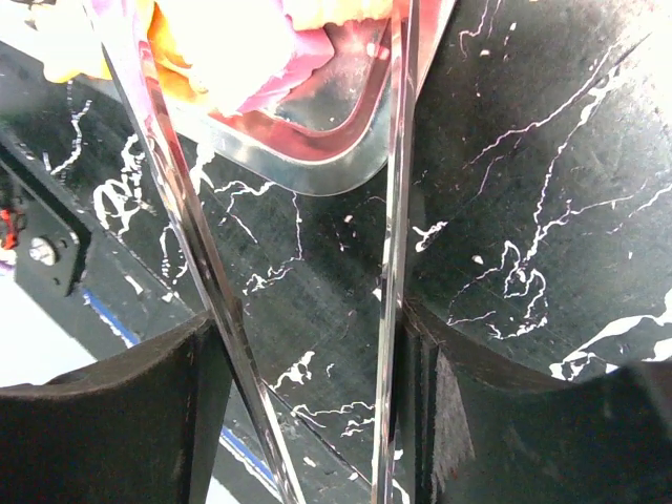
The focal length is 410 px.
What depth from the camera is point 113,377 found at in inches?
2.91

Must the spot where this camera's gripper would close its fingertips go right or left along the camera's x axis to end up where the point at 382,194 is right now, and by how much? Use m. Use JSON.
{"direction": "right", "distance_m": 0.025}

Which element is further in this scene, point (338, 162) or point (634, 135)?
point (338, 162)

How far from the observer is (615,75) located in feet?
0.352

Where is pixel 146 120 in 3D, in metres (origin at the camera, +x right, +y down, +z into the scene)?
(-0.050, -0.036, 0.108)

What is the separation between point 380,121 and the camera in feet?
0.436

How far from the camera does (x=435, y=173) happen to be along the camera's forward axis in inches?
5.48

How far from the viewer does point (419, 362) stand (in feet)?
0.324

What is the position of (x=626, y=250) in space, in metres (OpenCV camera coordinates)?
(0.087, -0.002, 0.123)

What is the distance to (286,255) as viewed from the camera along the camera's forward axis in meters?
0.183

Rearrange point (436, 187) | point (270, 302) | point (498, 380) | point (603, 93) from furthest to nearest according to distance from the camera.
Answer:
1. point (270, 302)
2. point (436, 187)
3. point (603, 93)
4. point (498, 380)

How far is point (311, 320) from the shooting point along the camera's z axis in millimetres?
192

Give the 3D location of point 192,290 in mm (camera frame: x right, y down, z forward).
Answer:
(-78, 19, 222)

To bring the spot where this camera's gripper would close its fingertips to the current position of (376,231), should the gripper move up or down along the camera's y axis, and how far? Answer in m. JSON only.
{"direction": "up", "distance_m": 0.026}

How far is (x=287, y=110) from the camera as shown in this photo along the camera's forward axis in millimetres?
152

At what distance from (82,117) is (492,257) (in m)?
0.204

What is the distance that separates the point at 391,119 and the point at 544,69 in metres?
0.045

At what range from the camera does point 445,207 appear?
0.467 feet

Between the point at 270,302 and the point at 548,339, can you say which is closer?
the point at 548,339

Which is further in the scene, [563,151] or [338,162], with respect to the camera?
[338,162]

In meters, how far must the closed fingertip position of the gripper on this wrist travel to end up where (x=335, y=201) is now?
0.040

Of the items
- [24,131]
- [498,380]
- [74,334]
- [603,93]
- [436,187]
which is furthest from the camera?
[74,334]

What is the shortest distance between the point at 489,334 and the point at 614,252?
0.167ft

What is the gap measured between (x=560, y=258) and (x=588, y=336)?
1.18 inches

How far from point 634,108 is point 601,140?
0.034ft

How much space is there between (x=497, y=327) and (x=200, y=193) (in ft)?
0.459

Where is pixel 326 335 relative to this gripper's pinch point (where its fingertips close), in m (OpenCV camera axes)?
(0.003, 0.020, 0.043)
